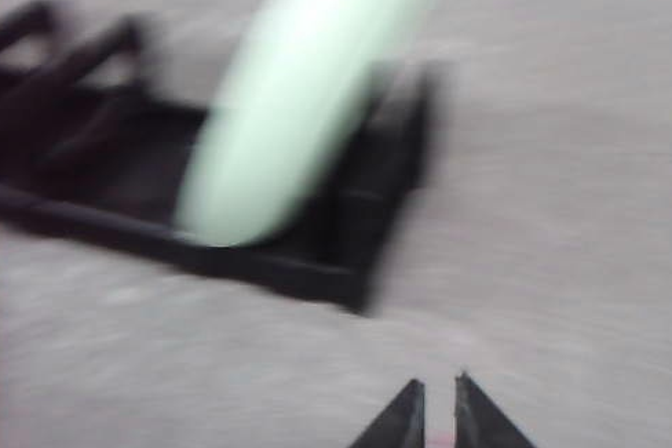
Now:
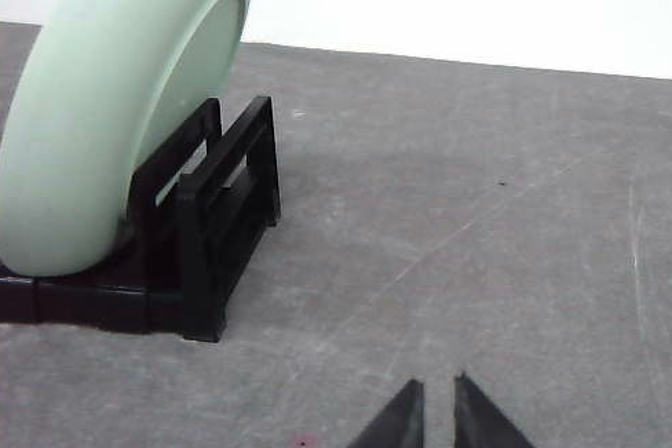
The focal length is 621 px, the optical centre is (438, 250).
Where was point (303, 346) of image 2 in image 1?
[447, 333]
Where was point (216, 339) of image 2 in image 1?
[367, 314]
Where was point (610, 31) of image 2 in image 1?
out of view
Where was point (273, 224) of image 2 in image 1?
[423, 186]
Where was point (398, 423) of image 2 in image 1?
on the gripper
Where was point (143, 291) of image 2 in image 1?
[309, 264]
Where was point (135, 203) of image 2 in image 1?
[308, 193]
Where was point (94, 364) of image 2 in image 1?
[261, 327]
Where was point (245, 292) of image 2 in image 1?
[394, 264]
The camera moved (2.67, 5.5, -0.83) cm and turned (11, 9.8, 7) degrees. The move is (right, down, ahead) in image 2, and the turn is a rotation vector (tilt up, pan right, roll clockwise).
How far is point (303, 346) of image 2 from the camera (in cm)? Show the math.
Match in image 1: (447, 333)
Lens distortion: small
Corrected for the turn = (447, 333) rotated by (-11, -9.8, -7) degrees = (356, 466)
Disparity in y = 466 - 346 = 120 px
Pixels from centre = 466 - 250 = 216 px
Depth = (focal length × move down - pixels from centre × move ahead) / disparity = (621 × 5.5 - 216 × (-0.83)) / 120 = (3415.5 - (-179.28)) / 120 = 3594.78 / 120 = 30.0 cm
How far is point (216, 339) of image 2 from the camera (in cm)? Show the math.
Match in image 1: (367, 314)
Lens distortion: small
Corrected for the turn = (367, 314) rotated by (-11, -9.8, -7) degrees = (268, 459)
Disparity in y = 459 - 339 = 120 px
Pixels from centre = 459 - 250 = 209 px
Depth = (focal length × move down - pixels from centre × move ahead) / disparity = (621 × 5.5 - 209 × (-0.83)) / 120 = (3415.5 - (-173.47)) / 120 = 3588.97 / 120 = 29.9 cm
